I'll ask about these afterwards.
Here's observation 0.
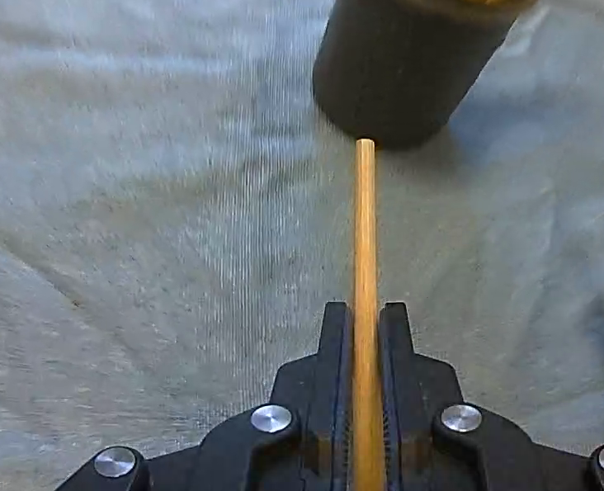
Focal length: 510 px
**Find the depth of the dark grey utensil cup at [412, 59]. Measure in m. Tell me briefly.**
0.189 metres from the camera.

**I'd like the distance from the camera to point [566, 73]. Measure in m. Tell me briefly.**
About 0.298 metres.

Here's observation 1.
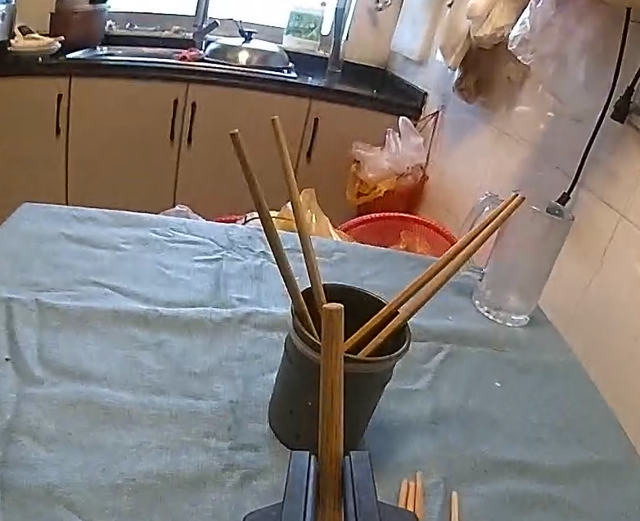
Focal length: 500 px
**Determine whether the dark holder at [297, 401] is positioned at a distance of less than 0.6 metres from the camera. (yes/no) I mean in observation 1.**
yes

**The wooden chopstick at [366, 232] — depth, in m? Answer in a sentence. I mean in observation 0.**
That's 0.133 metres.

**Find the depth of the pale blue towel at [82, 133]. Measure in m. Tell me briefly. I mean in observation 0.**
Around 0.215 metres.

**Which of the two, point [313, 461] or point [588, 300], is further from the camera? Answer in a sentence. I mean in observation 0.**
It would be point [588, 300].

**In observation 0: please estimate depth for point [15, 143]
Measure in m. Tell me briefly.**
0.206 metres.

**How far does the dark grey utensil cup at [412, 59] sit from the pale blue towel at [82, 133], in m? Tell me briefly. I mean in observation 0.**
~0.151 metres

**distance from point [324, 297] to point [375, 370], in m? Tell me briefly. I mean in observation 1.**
roughly 0.072 metres

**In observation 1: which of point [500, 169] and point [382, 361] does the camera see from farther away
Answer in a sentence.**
Point [500, 169] is the farther one.

